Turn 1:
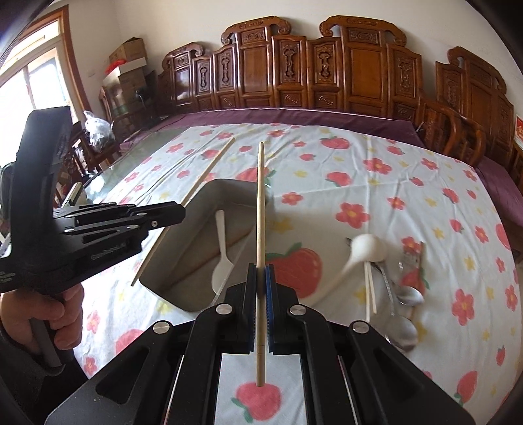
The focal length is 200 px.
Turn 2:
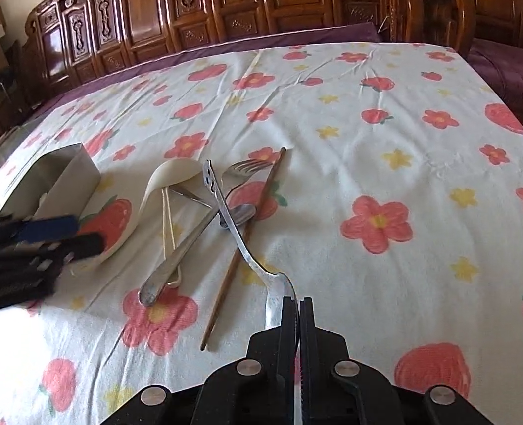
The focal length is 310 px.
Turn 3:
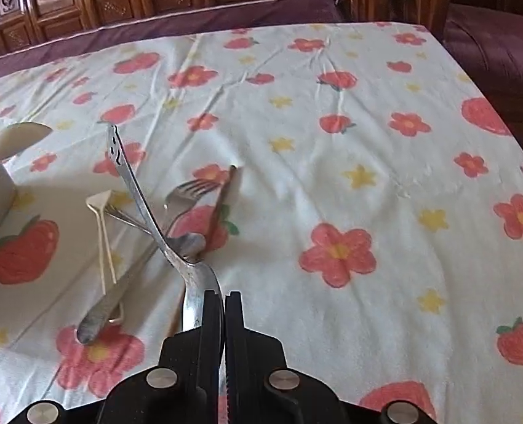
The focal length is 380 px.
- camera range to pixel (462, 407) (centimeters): 17.9
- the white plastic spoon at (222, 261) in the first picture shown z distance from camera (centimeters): 26.7
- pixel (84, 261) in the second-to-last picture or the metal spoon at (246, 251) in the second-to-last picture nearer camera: metal spoon at (246, 251) in the second-to-last picture
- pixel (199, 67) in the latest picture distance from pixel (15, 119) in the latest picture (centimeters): 30.1
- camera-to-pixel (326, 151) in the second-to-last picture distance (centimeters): 29.4
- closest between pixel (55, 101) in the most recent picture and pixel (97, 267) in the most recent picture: pixel (97, 267) in the most recent picture
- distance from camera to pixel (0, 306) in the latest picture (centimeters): 25.3
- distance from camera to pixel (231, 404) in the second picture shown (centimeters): 6.4
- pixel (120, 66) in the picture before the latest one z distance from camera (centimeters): 130.9
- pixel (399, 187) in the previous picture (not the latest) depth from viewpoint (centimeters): 24.2
